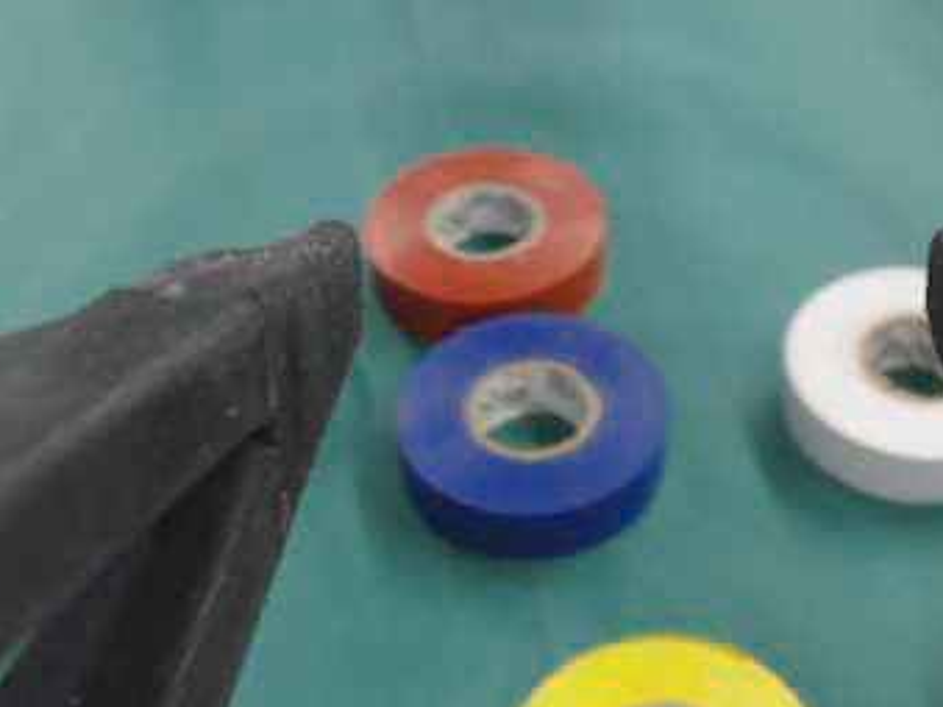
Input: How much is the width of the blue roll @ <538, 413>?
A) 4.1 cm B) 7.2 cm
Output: B
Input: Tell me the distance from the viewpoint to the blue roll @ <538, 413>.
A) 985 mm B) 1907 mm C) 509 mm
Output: C
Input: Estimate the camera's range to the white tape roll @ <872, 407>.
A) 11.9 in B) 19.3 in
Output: B
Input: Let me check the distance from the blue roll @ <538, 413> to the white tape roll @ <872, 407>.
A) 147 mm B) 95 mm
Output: B
